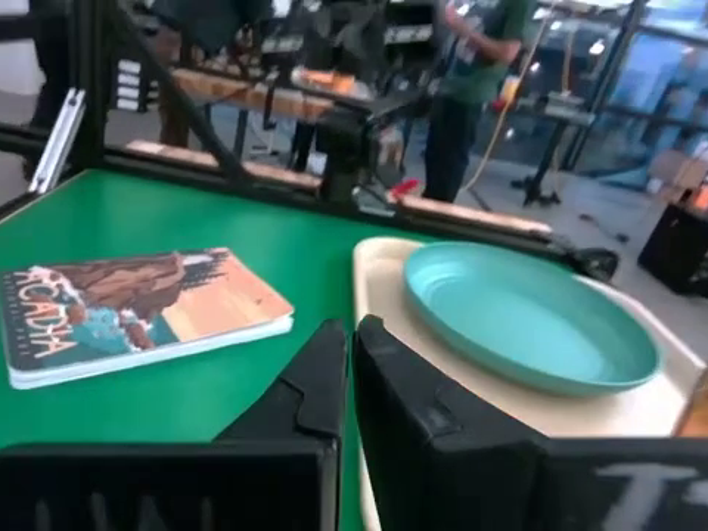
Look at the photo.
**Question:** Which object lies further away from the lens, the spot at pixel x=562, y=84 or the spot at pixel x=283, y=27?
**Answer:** The spot at pixel x=562, y=84.

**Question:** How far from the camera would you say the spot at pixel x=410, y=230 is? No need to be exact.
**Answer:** ~73 centimetres.

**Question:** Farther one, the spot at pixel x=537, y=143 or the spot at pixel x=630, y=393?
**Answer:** The spot at pixel x=537, y=143.

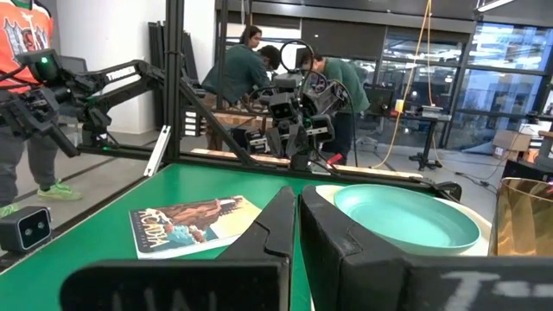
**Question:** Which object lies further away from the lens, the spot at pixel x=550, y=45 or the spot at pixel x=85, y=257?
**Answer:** The spot at pixel x=550, y=45.

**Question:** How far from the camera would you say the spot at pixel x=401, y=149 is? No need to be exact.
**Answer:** ~486 centimetres.

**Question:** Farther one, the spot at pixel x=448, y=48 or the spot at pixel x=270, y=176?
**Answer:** The spot at pixel x=448, y=48.

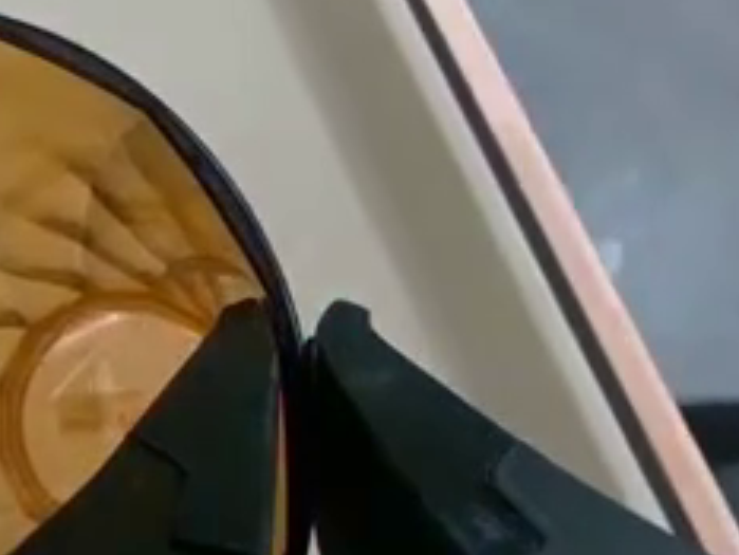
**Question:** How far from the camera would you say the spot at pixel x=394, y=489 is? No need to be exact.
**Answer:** ~7 centimetres.

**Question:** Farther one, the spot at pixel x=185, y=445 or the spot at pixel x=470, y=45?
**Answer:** The spot at pixel x=470, y=45.

